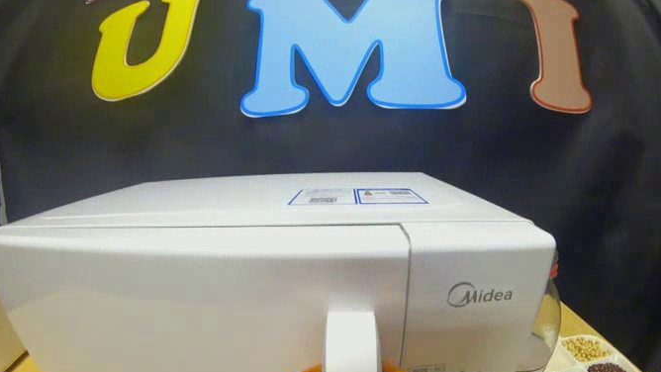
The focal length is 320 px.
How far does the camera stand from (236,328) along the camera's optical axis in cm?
12.7

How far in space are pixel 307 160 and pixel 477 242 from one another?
1.283ft

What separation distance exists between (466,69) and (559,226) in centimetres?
34.4

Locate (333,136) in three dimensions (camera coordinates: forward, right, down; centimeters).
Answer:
(48.6, 0.4, -8.7)

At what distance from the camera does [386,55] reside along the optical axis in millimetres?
460

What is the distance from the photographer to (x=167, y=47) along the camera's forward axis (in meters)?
0.506

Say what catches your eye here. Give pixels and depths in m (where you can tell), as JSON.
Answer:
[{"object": "upright white door handle", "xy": [351, 367], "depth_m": 0.099}, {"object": "clear bottle", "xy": [532, 357]}, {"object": "white microwave", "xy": [205, 308], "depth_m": 0.126}]

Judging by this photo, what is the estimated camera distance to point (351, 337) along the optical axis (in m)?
0.110

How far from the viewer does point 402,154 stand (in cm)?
47.8

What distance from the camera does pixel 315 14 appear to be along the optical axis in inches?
18.43

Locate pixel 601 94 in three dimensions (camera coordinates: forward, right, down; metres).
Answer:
(0.421, 0.483, -0.228)

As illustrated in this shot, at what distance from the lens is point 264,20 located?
0.480 meters

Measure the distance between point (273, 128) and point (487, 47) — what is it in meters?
0.374

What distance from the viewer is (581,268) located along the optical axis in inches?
18.55

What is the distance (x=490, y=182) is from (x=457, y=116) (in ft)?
0.428

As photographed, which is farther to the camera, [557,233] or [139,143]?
[139,143]

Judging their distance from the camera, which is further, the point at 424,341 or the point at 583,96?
the point at 583,96

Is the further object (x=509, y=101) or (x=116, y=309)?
(x=509, y=101)
